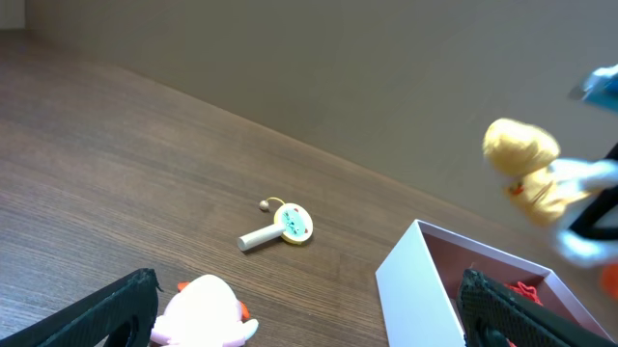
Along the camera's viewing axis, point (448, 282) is 15.0 inches out.
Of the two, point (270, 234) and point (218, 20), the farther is point (218, 20).
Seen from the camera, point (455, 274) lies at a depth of 14.6 inches.
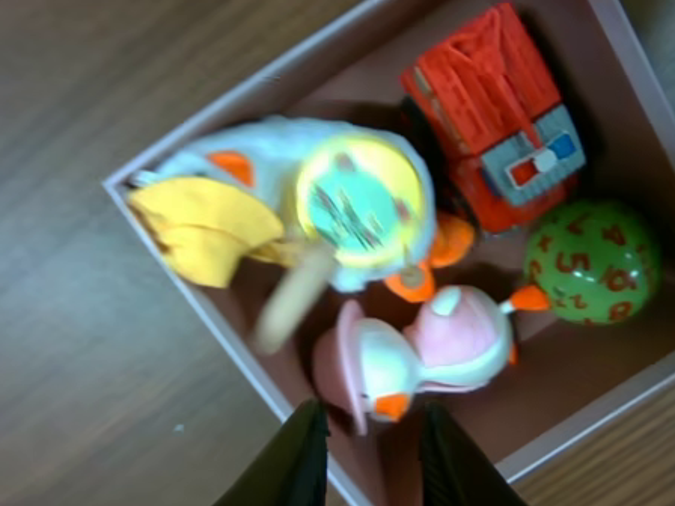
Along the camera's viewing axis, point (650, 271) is 8.2 inches out.
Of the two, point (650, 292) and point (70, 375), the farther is point (70, 375).
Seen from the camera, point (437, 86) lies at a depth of 7.7 inches.
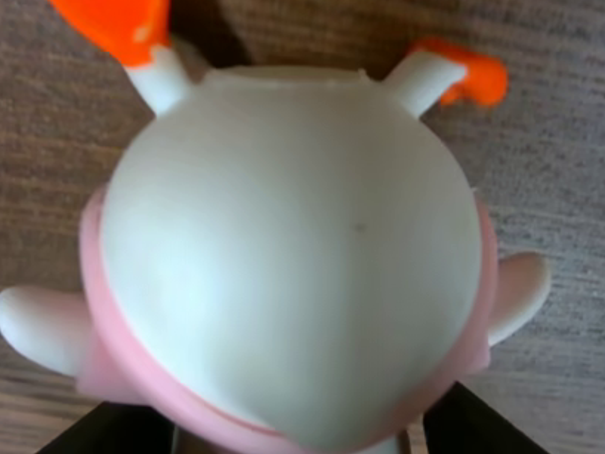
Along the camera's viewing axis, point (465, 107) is 3.2 inches out.
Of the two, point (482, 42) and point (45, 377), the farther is point (45, 377).
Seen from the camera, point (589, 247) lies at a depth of 4.0 inches.
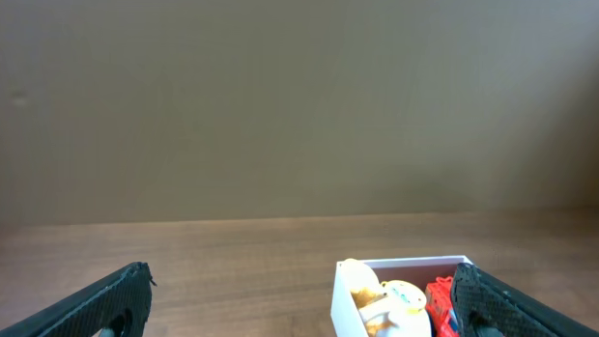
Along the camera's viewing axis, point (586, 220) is 30.4 inches out.
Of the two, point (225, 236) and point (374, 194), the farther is point (374, 194).
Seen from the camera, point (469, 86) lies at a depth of 26.0 inches.
